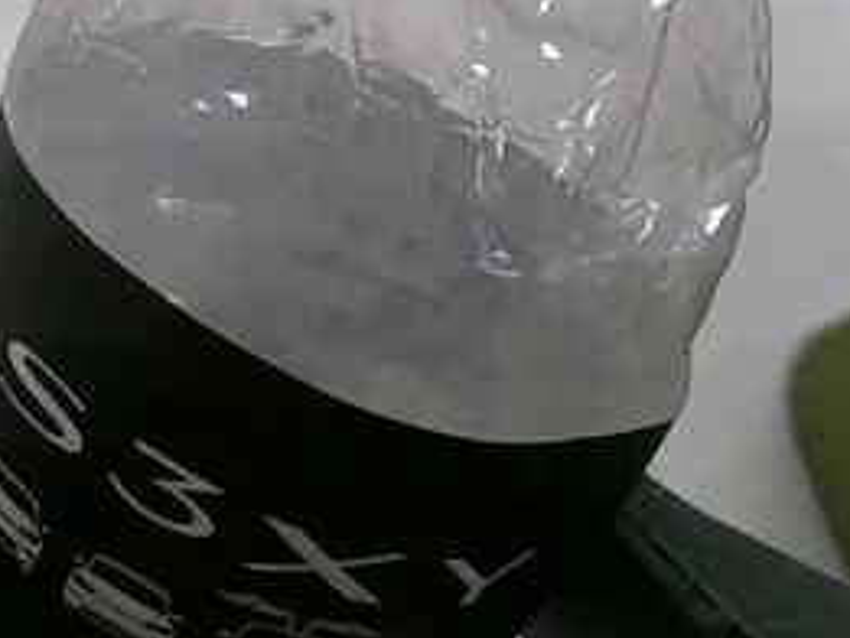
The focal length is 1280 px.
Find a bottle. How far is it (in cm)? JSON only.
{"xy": [376, 138], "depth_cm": 7.7}
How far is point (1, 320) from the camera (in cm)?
9.2
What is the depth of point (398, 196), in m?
0.077
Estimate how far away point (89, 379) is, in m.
0.085
